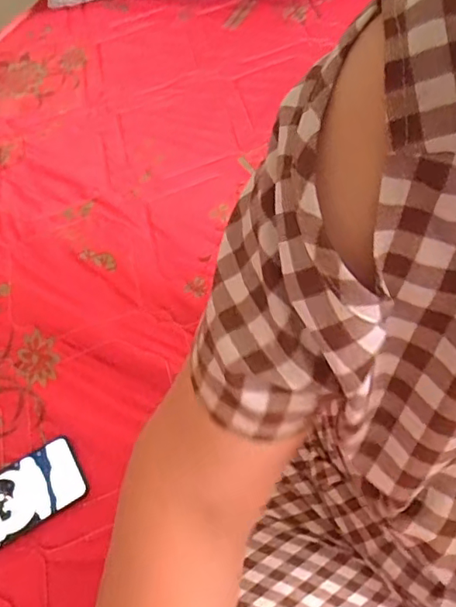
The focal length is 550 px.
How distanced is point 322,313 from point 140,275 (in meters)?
0.582

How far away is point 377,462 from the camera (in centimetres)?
27.4

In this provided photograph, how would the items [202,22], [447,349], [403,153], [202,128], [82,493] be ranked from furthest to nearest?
[202,22]
[202,128]
[82,493]
[447,349]
[403,153]

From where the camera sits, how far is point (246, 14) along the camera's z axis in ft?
3.236

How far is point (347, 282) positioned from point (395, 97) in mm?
67

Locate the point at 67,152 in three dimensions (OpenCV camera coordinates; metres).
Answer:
(-0.258, -0.244, 0.855)

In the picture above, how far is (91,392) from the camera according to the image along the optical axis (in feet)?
2.232

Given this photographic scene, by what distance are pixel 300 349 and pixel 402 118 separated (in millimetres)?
104

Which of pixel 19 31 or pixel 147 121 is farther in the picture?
pixel 19 31

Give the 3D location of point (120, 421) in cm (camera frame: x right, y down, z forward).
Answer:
(-12.8, 13.8, 66.5)

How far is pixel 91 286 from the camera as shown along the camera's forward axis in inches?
29.86

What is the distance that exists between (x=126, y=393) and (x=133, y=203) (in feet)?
0.965

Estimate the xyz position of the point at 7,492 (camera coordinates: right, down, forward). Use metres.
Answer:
(-0.247, 0.210, 0.629)

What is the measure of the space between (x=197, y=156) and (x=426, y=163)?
2.270ft

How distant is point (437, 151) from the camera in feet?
0.609

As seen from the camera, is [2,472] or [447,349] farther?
[2,472]

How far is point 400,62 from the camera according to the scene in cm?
18.4

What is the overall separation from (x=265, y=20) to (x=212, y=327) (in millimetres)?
906

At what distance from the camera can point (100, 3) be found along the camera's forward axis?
1.003m

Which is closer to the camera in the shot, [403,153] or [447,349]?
[403,153]

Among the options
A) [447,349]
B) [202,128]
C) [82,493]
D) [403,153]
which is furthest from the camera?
[202,128]

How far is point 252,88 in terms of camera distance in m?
0.916

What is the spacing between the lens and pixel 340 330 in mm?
205
